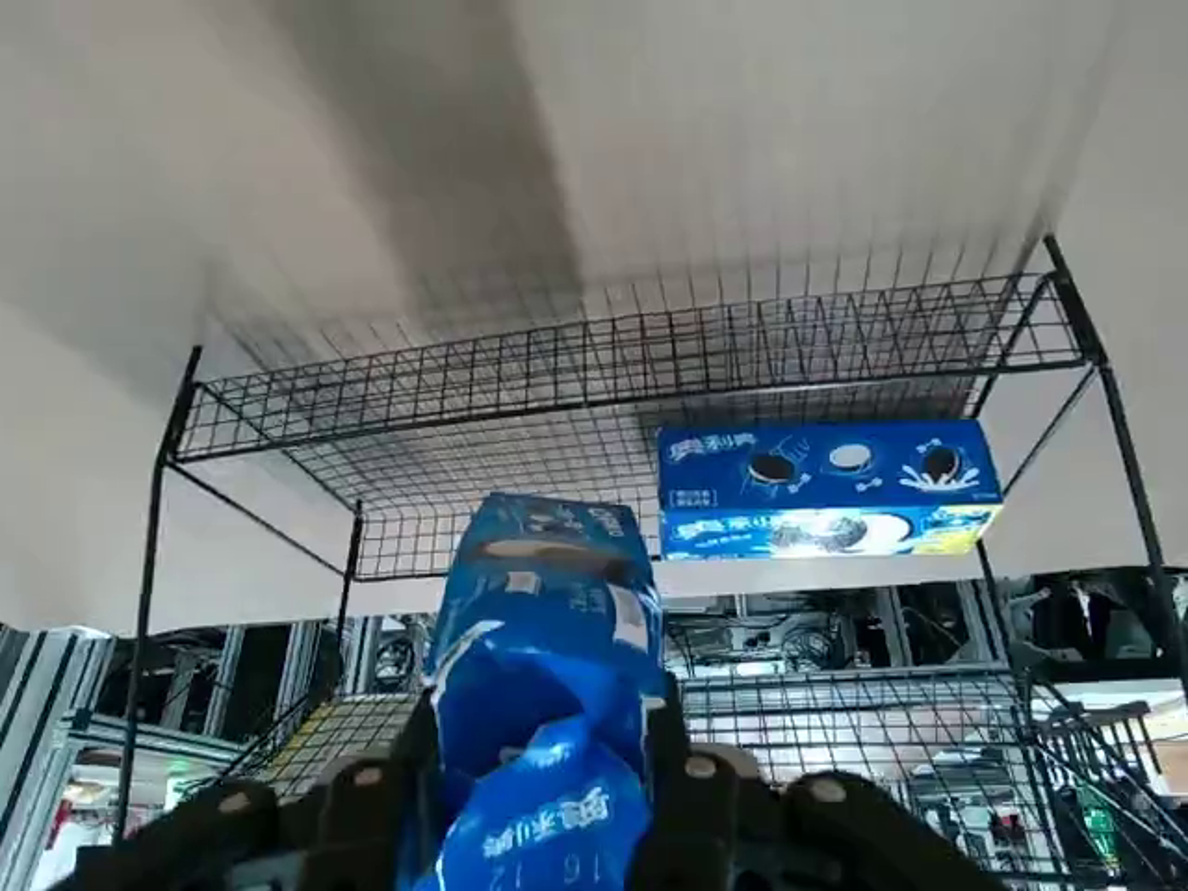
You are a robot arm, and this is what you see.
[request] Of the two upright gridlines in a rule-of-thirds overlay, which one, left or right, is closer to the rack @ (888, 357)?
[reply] right
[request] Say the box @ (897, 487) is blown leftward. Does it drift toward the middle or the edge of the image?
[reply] the middle
